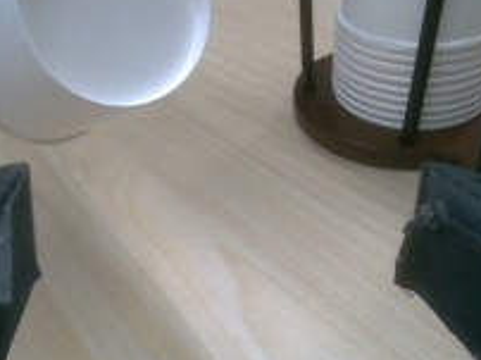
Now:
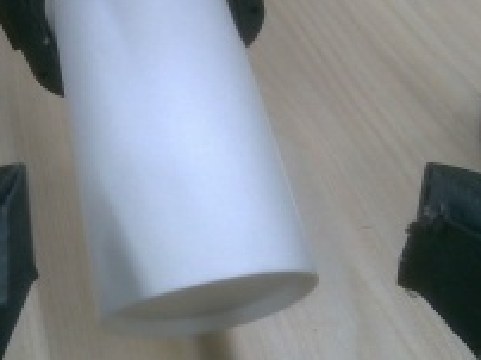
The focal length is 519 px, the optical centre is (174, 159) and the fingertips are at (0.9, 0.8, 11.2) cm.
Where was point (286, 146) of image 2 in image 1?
[148, 180]
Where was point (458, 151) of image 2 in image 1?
[282, 139]
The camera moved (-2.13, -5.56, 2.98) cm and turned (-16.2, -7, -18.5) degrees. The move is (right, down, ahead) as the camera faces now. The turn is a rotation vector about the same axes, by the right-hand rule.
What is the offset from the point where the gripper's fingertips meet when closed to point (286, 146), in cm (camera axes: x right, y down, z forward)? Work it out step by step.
Match in image 1: (148, 180)
Lens distortion: small
Without the rotation = (148, 180) rotated by (16.2, 7, 18.5) degrees = (230, 34)
Parallax in y = 34 - 146 = -112 px
Pixels from centre = 34 - 159 = -125 px
Depth = (focal length * move down - pixels from centre * move ahead) / parallax = (519 * (-5.56) - (-125) * 2.98) / (-112) = (-2885.64 - (-372.5)) / (-112) = -2513.14 / (-112) = 22.4 cm
Right of the camera = (x - centre x) * depth / focal length = (286 - 174) * 22.4 / 519 = 4.8 cm
Down from the camera = (y - centre y) * depth / focal length = (146 - 159) * 22.4 / 519 = -0.6 cm
From the fingertips = (right, down, depth) - fingertips = (4.8, -0.6, 22.4) - (0.9, 0.8, 11.2) = (3.9, -1.4, 11.2) cm
Would the fingertips close on that exact spot? no
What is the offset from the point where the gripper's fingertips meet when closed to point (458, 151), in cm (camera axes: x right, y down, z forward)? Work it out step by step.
Match in image 1: (282, 139)
Lens distortion: small
Without the rotation = (282, 139) rotated by (16.2, 7, 18.5) degrees = (381, 35)
Parallax in y = 35 - 151 = -116 px
Pixels from centre = 35 - 159 = -124 px
Depth = (focal length * move down - pixels from centre * move ahead) / parallax = (519 * (-5.56) - (-124) * 2.98) / (-116) = (-2885.64 - (-369.52)) / (-116) = -2516.12 / (-116) = 21.7 cm
Right of the camera = (x - centre x) * depth / focal length = (458 - 174) * 21.7 / 519 = 11.9 cm
Down from the camera = (y - centre y) * depth / focal length = (151 - 159) * 21.7 / 519 = -0.3 cm
From the fingertips = (right, down, depth) - fingertips = (11.9, -0.3, 21.7) - (0.9, 0.8, 11.2) = (11.0, -1.1, 10.5) cm
Would the fingertips close on that exact spot? no
